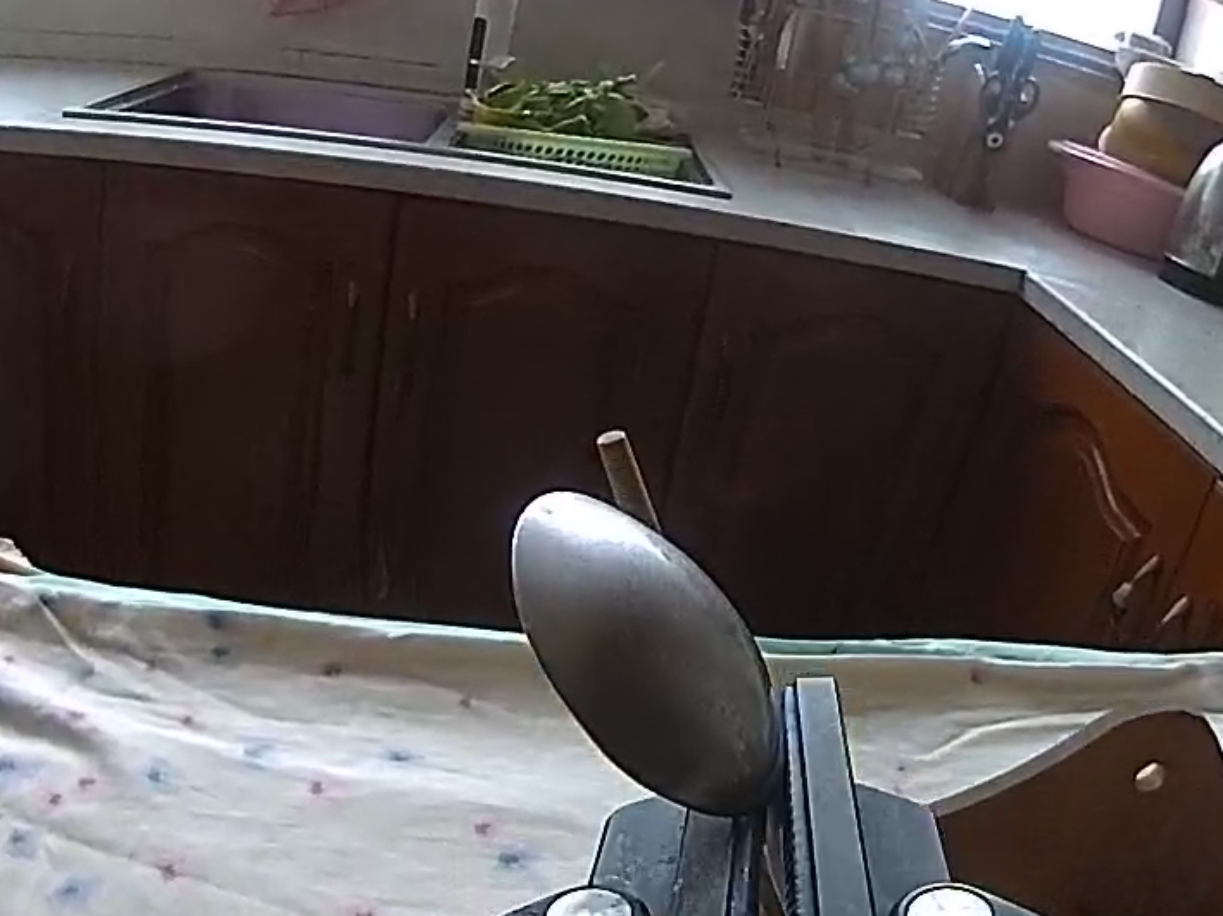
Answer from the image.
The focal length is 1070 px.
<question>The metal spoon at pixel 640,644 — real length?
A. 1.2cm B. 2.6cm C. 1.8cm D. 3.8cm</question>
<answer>D</answer>
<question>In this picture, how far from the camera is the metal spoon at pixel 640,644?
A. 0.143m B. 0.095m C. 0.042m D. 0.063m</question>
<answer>B</answer>
